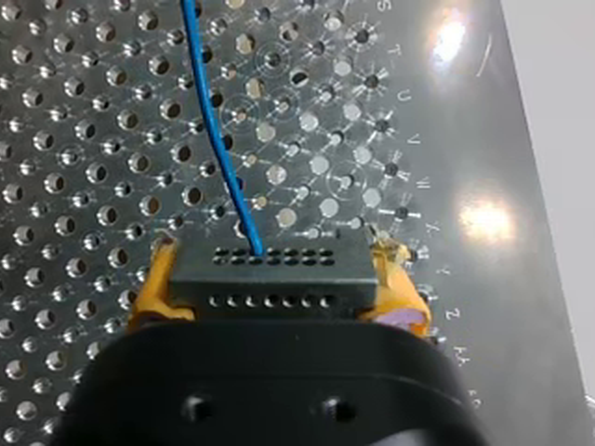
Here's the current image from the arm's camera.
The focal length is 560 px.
The distance from the camera to the black connector seen at (270, 279) is 10.9 centimetres.
In this image, the depth of pixel (393, 209) is roughly 26.7 centimetres.
From the lens, the perforated table seen at (19, 186) is about 26.2 centimetres away.
